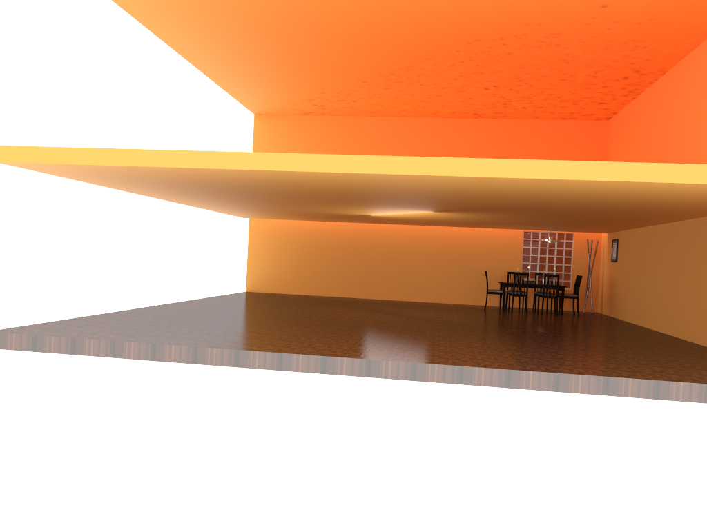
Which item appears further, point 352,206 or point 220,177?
point 352,206

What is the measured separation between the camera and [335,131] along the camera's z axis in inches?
559

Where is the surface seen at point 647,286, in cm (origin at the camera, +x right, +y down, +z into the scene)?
(496, 37, 1031)

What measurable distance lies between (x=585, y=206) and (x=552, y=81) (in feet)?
13.0

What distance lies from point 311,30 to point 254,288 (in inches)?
279

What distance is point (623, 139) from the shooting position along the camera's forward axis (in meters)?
12.1

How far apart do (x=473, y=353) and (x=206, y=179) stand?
3435 millimetres

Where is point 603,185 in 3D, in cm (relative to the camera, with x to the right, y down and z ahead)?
(232, -74, 570)

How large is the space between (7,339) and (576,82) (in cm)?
954

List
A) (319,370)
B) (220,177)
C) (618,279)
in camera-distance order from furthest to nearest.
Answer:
(618,279)
(220,177)
(319,370)

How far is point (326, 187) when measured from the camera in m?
6.95

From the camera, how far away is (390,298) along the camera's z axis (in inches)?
553

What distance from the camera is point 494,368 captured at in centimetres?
552

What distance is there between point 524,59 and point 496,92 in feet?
6.37

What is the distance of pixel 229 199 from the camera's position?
30.0ft

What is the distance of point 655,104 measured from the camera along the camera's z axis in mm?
10401

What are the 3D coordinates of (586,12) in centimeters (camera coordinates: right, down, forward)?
(296, -321, 776)

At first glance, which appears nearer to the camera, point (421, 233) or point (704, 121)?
point (704, 121)

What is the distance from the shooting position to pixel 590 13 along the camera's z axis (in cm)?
780

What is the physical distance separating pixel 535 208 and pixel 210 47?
5.72 meters

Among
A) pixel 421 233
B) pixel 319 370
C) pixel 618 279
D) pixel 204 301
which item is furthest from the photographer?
pixel 421 233

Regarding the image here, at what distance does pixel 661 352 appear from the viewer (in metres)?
7.20

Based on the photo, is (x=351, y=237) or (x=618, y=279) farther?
(x=351, y=237)
